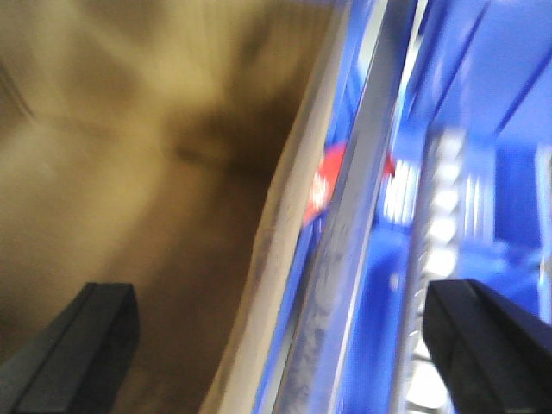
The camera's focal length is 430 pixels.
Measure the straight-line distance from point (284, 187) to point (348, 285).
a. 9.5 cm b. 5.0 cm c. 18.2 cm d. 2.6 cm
c.
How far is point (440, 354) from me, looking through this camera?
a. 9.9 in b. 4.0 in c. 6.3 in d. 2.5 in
b.
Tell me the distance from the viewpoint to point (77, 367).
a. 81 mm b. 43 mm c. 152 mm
a.
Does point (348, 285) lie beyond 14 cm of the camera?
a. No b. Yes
b.
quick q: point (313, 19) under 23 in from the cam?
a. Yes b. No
a.
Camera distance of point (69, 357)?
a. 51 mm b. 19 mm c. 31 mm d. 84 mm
d.
